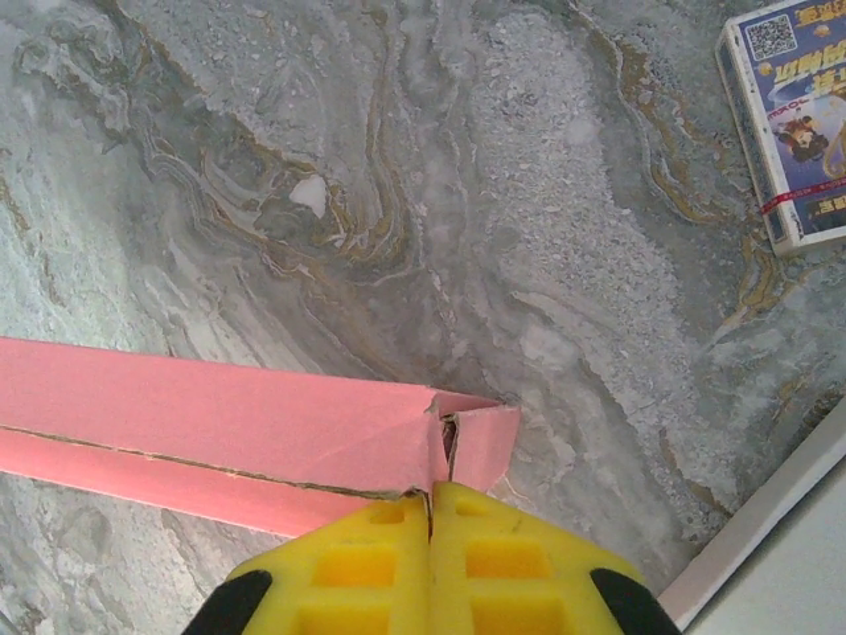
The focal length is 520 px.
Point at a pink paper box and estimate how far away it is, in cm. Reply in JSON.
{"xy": [269, 450], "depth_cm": 9.3}
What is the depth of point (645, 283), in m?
0.208
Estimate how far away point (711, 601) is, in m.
0.172
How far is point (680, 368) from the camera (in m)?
0.203
